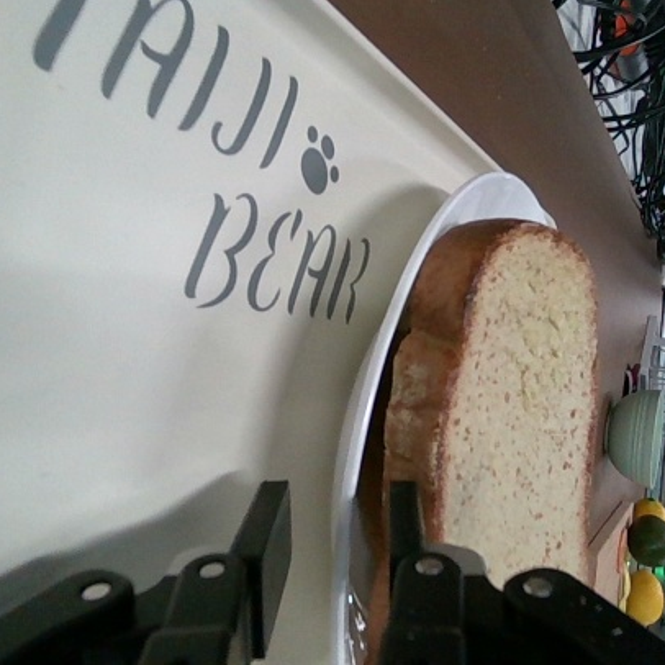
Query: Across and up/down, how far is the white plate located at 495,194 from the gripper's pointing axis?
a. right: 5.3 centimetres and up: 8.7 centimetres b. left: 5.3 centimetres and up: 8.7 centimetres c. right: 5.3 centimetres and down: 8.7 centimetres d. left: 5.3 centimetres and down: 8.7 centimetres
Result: a. right: 5.3 centimetres and up: 8.7 centimetres
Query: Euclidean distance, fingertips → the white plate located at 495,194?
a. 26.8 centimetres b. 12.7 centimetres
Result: b. 12.7 centimetres
